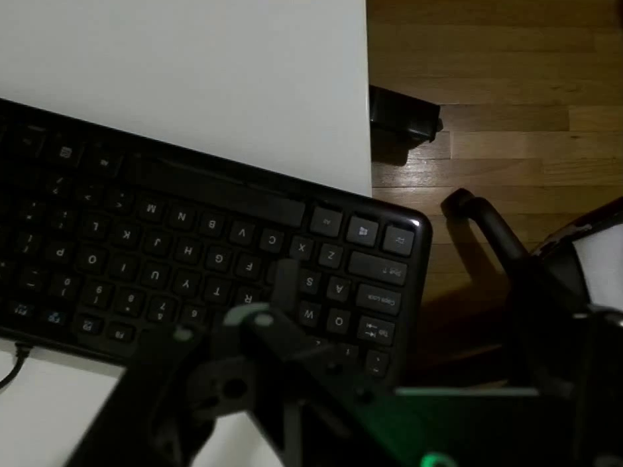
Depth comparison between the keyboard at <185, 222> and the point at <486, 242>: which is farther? point at <486, 242>
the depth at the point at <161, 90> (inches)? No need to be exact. 13
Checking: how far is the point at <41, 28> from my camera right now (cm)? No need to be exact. 32
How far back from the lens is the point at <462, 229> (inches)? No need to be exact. 43
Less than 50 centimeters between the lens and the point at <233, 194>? Yes.
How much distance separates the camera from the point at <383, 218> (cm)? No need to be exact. 31
